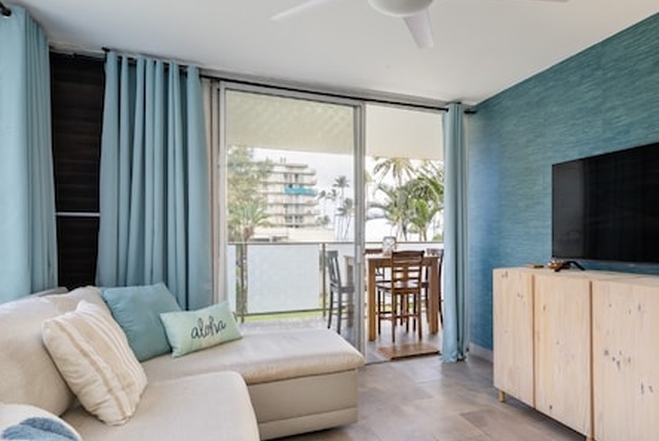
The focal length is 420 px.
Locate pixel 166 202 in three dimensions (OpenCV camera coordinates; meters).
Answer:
(-1.15, -0.12, 3.22)

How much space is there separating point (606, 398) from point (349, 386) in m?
1.39

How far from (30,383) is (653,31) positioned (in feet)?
11.2

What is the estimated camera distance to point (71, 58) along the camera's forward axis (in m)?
3.24

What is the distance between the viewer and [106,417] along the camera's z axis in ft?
5.48

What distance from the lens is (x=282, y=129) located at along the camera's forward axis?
369 centimetres

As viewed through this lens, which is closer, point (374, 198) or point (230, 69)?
point (230, 69)

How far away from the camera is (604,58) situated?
2571 millimetres

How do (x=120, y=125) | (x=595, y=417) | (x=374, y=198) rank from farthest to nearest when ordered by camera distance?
(x=374, y=198) → (x=120, y=125) → (x=595, y=417)

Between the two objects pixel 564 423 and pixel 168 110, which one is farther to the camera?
pixel 168 110

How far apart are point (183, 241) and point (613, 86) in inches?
123

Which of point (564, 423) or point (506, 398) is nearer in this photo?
point (564, 423)

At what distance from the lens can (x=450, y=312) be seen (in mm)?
3725

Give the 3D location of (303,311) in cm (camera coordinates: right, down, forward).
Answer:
(-21, 83, 382)

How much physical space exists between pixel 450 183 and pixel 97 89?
9.42 ft

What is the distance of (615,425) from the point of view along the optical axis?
1845mm

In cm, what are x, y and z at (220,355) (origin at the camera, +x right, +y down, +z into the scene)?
(-61, 78, 246)

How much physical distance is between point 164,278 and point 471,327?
109 inches

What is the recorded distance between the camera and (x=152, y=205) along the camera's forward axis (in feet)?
10.3

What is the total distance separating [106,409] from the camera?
66.1 inches

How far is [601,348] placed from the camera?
1954 mm

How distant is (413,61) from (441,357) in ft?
8.54

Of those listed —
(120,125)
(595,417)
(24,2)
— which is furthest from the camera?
(120,125)
